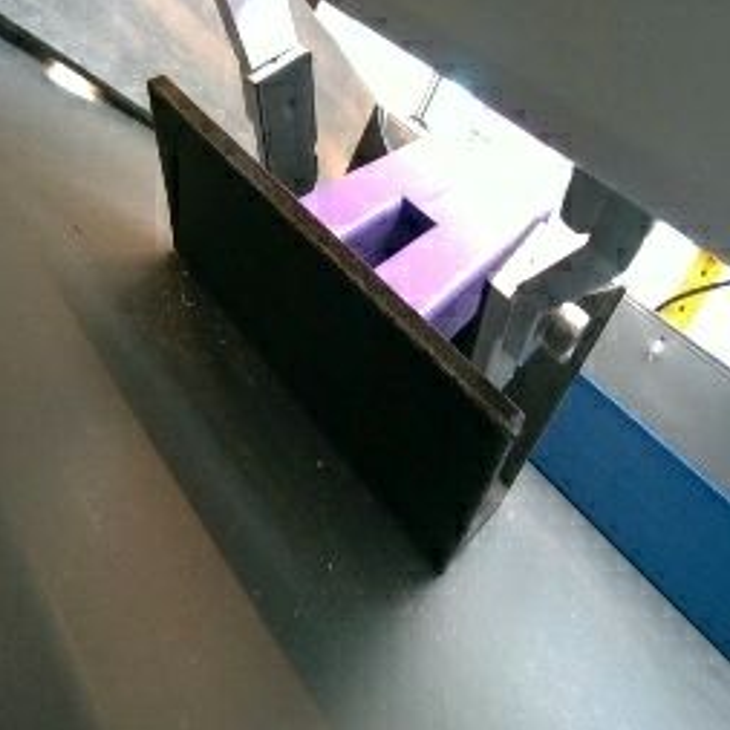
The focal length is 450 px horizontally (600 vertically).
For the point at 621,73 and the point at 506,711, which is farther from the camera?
the point at 506,711

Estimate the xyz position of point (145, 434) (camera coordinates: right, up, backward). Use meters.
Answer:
(-0.039, -0.009, -0.078)

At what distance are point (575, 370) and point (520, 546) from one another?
5.1 cm

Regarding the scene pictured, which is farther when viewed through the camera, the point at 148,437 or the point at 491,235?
the point at 491,235

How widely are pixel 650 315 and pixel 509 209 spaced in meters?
0.477

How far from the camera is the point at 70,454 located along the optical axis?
2.56 inches

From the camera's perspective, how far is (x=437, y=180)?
0.163 metres

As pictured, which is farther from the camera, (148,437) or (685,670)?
(685,670)

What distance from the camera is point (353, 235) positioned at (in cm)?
14.3

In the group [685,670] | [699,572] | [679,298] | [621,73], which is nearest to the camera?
[621,73]

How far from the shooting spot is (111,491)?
0.213 feet

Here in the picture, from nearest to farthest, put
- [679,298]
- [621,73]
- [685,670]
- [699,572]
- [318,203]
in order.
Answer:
[621,73] < [318,203] < [685,670] < [699,572] < [679,298]

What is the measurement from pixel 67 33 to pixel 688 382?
61.2 centimetres

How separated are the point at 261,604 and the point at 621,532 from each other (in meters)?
0.247

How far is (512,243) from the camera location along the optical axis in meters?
0.152

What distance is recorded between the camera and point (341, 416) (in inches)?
4.43

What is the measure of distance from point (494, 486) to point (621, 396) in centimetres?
44.8

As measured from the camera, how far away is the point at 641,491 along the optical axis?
24.9cm

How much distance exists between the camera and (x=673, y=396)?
1.684ft

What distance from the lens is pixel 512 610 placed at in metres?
0.118

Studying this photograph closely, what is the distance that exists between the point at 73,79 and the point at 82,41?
0.054 ft

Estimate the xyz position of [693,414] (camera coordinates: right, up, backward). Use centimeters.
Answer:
(36.5, -4.1, -50.3)

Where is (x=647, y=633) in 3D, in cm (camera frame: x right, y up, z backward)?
(11.1, -7.9, -17.8)
